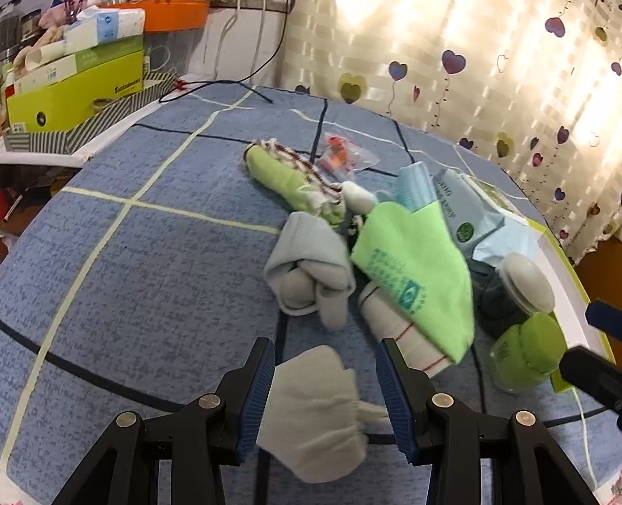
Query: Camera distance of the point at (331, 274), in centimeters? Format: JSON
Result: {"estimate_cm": 18.1}
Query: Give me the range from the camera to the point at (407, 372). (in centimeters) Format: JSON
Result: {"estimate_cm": 8.9}
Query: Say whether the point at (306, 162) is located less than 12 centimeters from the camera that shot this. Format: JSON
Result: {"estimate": false}
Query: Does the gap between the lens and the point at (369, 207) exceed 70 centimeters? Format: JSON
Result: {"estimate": false}
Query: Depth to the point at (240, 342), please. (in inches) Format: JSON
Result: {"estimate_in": 6.8}
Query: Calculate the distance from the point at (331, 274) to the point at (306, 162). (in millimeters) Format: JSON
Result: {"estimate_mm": 124}
